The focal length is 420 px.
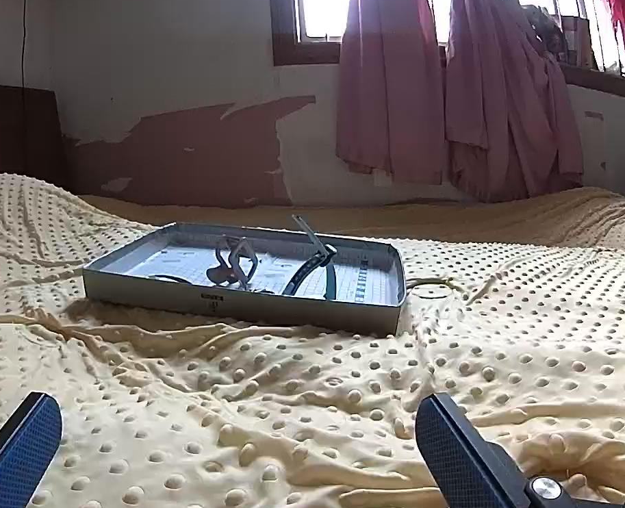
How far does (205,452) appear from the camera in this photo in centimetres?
19.6

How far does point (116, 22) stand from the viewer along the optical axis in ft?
4.244

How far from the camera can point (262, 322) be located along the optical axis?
38.8cm

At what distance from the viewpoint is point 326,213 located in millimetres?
1266

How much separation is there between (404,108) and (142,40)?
3.131 feet

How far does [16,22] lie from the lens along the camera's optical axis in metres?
1.064

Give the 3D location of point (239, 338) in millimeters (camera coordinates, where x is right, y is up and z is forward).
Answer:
(-61, -71, 346)

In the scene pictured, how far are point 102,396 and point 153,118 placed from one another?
1332 millimetres

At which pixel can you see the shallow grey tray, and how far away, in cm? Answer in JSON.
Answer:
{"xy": [163, 298], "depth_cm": 40.6}

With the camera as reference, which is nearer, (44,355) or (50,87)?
(44,355)

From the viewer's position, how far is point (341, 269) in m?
0.577

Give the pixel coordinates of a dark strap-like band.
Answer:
(311,270)

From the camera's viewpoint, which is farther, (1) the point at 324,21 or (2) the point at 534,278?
(1) the point at 324,21

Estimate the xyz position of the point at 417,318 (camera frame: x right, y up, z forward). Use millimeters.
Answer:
(106, -62, 407)

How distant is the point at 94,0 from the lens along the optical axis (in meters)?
1.268

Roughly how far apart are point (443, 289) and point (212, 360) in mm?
302

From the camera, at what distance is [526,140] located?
127.3 centimetres

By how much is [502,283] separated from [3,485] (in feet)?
1.755

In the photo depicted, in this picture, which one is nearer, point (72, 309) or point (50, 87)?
point (72, 309)
